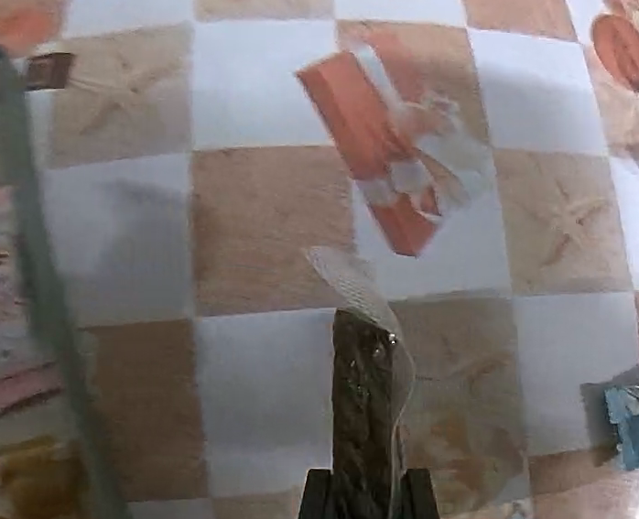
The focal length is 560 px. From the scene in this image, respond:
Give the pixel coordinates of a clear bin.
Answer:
[30,233]

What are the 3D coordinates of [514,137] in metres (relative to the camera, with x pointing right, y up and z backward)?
(0.086, 0.057, -0.240)

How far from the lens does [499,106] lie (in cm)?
24.3

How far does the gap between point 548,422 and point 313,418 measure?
97 mm

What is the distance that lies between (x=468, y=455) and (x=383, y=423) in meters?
0.117

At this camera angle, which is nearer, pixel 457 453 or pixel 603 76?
pixel 457 453

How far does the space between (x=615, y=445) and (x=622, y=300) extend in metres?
0.065

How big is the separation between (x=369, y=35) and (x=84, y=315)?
0.558 feet

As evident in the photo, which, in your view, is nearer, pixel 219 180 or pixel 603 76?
pixel 219 180

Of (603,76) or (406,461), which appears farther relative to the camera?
(603,76)

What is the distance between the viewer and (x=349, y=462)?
0.102 meters

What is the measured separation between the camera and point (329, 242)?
0.218 m

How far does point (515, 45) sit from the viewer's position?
9.98 inches

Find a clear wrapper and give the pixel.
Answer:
(362, 416)

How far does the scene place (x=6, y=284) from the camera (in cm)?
19.3

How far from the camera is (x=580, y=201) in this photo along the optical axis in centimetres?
23.6

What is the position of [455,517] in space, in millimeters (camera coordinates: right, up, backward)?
(52, -99, -197)

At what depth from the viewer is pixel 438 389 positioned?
0.684 ft

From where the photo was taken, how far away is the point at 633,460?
8.13 inches
